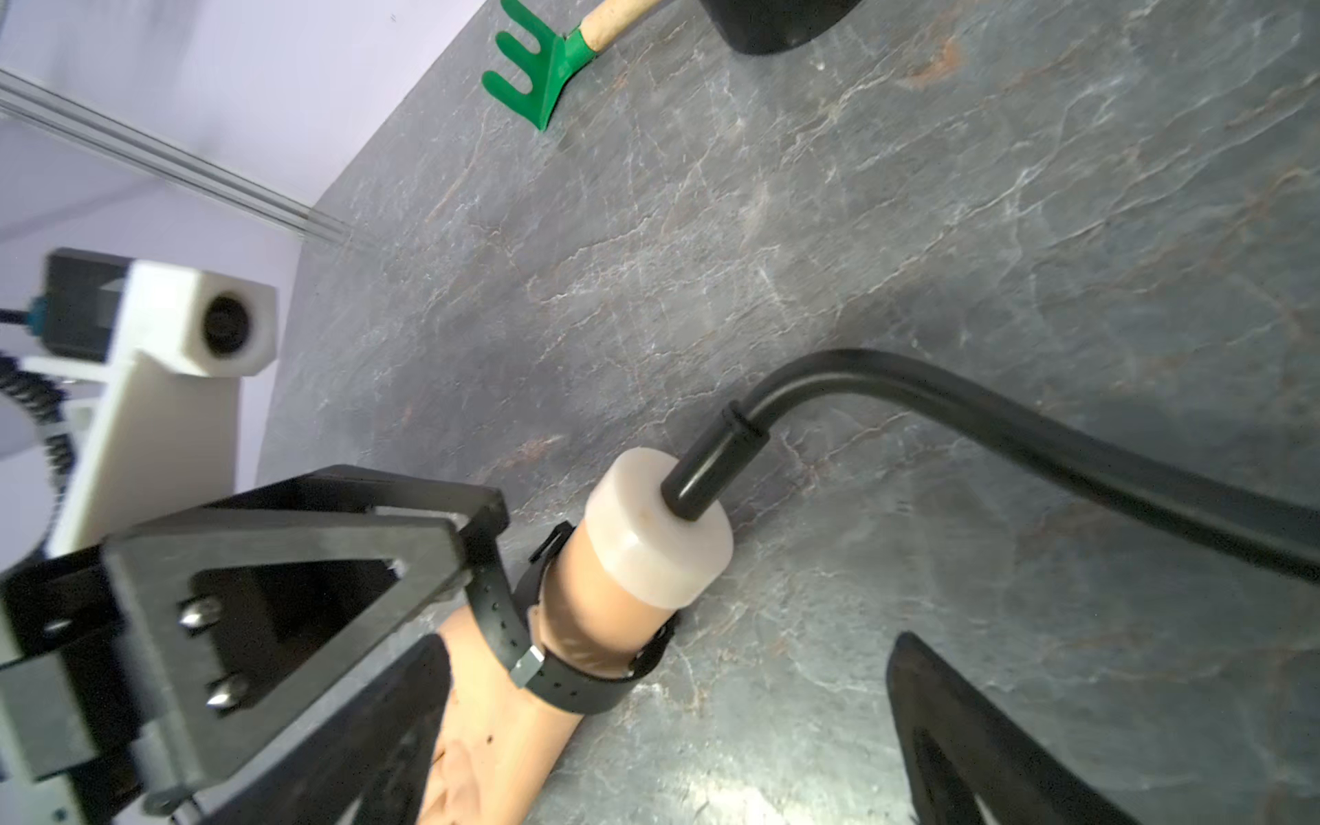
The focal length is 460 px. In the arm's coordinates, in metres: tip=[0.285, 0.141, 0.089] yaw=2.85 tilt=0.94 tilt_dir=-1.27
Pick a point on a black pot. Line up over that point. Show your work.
Black pot: pixel (763, 27)
Going straight down, the gripper lands at: (809, 619)
Error right in the picture ≈ 0.004 m
Error up in the picture ≈ 0.223 m
Picture right, in the arm's axes = (cos(yaw), sin(yaw)) = (cos(2.85), sin(2.85)) = (-0.958, 0.287)
Picture up, in the arm's axes = (-sin(yaw), cos(yaw)) = (-0.287, -0.958)
Move = error right × picture right + error up × picture up = 0.004 × (-0.958, 0.287) + 0.223 × (-0.287, -0.958) = (-0.068, -0.212) m
Target = tip + move = (0.285, 0.141) + (-0.068, -0.212) = (0.217, -0.071) m
Distance to move = √((-0.068)² + (-0.212)²) = 0.223 m
Lined up already (within 0.02 m)? 0.223 ≥ 0.02, so no
